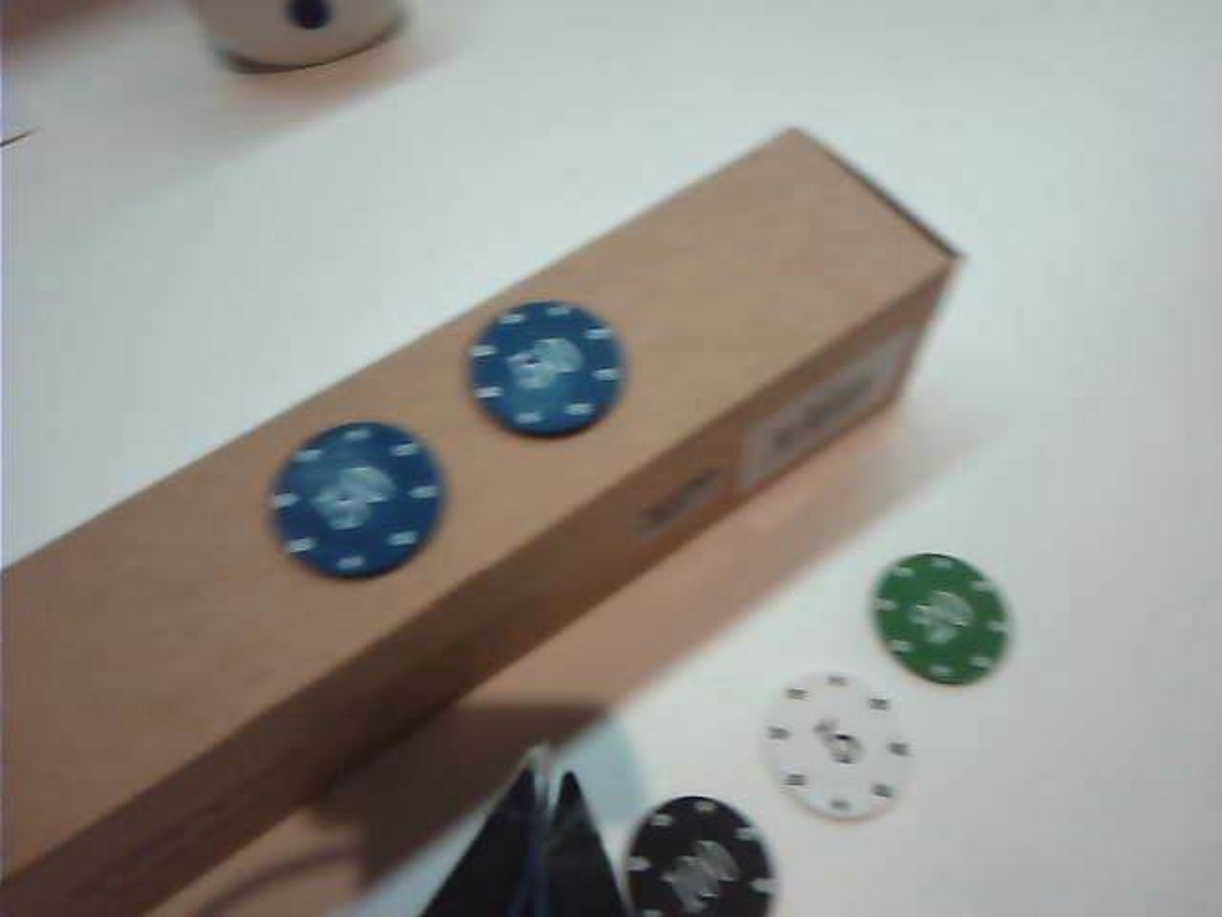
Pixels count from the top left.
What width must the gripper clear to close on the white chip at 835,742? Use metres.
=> 0.039 m
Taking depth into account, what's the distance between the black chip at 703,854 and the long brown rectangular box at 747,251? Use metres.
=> 0.160 m
